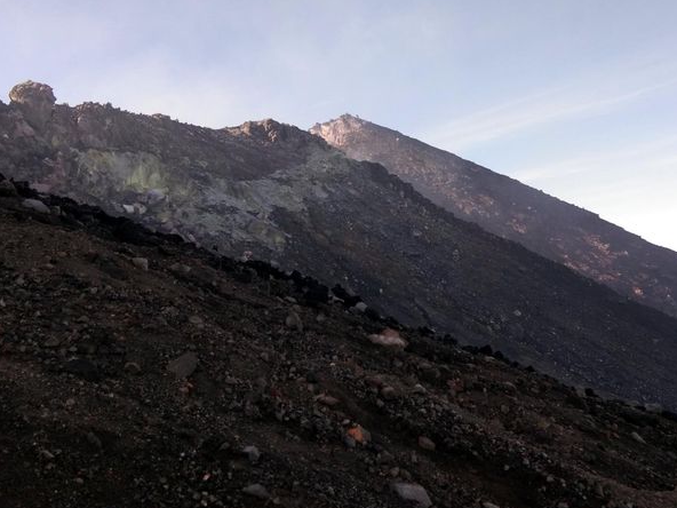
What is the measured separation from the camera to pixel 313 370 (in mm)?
7505

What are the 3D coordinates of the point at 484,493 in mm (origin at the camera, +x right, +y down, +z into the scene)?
(1562, 2539, 6099)

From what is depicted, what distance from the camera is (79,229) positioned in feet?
31.9

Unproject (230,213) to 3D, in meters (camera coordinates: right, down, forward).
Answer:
(-5.10, -1.97, 26.91)

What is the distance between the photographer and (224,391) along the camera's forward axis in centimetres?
642

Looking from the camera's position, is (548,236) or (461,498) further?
(548,236)

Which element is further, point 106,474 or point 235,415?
point 235,415

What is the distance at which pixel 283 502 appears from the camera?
503cm

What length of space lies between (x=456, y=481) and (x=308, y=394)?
194cm

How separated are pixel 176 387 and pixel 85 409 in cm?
103

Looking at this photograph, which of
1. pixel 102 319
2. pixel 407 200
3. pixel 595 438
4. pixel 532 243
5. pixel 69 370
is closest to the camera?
pixel 69 370

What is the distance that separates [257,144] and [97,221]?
29.7 meters

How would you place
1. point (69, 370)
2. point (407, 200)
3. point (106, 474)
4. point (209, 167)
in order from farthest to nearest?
point (407, 200) → point (209, 167) → point (69, 370) → point (106, 474)

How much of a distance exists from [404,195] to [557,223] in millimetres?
24884

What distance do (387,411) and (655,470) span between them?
12.8ft

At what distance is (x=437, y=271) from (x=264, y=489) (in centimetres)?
2522

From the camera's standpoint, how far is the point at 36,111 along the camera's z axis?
1135 inches

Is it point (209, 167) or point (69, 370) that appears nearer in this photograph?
point (69, 370)

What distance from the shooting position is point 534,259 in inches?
1411

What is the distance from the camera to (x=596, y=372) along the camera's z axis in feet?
80.0

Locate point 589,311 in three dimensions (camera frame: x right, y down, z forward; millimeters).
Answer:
(13900, 3169, 30691)

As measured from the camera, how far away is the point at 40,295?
22.6 ft

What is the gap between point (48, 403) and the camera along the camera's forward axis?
520cm
